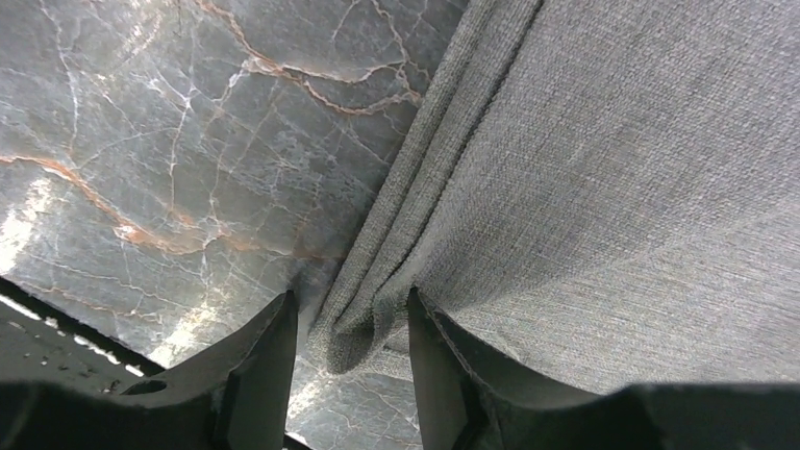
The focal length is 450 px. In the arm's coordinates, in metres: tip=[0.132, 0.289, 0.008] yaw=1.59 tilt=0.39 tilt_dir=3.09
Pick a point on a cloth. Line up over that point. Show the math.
Cloth: pixel (584, 214)
Going straight down, the gripper lands at: (352, 302)
Offset right in the image ≈ 0.069 m
Offset up in the image ≈ 0.033 m
Image right, in the arm's axes = (cos(yaw), sin(yaw)) = (cos(1.59), sin(1.59)) = (-0.019, 1.000)
Image up, in the arm's axes = (-sin(yaw), cos(yaw)) = (-1.000, -0.019)
Move = offset right × image right + offset up × image up = 0.069 × (-0.019, 1.000) + 0.033 × (-1.000, -0.019) = (-0.034, 0.068) m
Target = tip + move = (0.132, 0.289) + (-0.034, 0.068) = (0.098, 0.357) m
Distance to move = √((-0.034)² + 0.068²) = 0.076 m
Lined up before the move (within 0.02 m)? 0.076 ≥ 0.02, so no
